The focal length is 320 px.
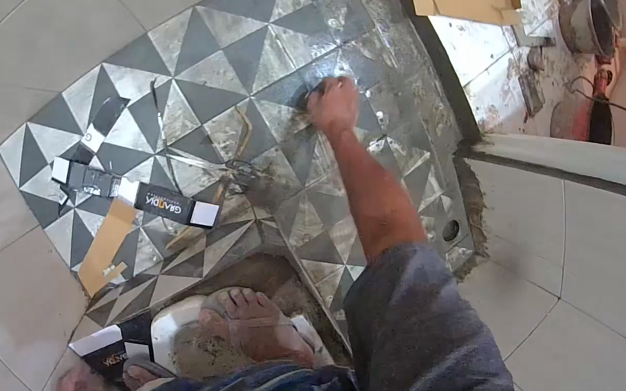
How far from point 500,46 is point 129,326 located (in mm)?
1175

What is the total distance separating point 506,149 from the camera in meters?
0.793

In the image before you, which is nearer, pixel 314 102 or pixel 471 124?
pixel 314 102

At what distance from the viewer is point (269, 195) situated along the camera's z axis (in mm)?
731

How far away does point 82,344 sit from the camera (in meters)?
0.475

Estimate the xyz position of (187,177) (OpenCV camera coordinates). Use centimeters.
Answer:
(-27.6, -3.7, 66.1)

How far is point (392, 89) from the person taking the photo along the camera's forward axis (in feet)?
2.533

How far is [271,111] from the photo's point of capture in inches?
27.18

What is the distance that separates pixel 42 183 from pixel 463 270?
1.233m

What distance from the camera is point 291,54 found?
66.9 centimetres

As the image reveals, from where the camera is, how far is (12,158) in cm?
51.0

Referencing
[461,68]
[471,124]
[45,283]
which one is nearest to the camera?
[45,283]

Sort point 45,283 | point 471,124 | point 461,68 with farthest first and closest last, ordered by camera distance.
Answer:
1. point 471,124
2. point 461,68
3. point 45,283

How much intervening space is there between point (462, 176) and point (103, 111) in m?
0.978

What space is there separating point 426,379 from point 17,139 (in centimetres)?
87.9

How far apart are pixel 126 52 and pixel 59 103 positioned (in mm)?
205

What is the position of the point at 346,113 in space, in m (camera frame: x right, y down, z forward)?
(0.063, -0.146, 0.563)

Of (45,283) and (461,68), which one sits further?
(461,68)

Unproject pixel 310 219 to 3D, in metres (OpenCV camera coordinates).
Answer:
(-0.006, 0.059, 0.780)

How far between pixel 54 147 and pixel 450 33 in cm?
102.3

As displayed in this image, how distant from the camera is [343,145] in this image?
0.494m

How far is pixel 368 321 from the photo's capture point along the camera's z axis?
0.284 metres

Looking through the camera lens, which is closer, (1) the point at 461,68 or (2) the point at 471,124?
(1) the point at 461,68
